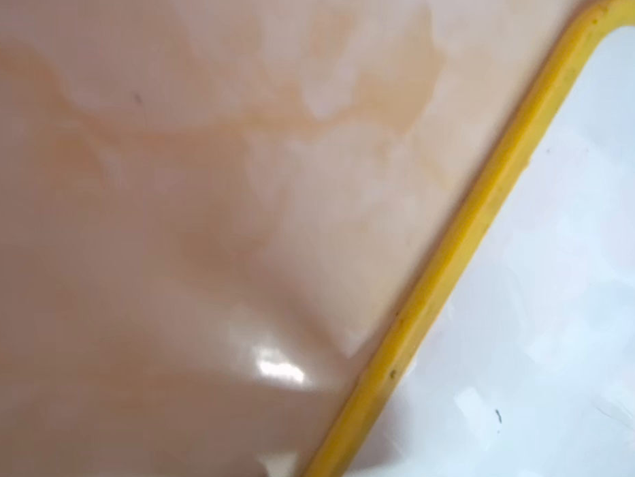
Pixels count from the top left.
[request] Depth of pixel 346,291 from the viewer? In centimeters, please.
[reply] 8.5
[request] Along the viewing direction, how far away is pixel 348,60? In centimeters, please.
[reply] 7.1
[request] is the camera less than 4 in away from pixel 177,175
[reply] yes
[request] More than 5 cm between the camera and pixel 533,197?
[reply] yes
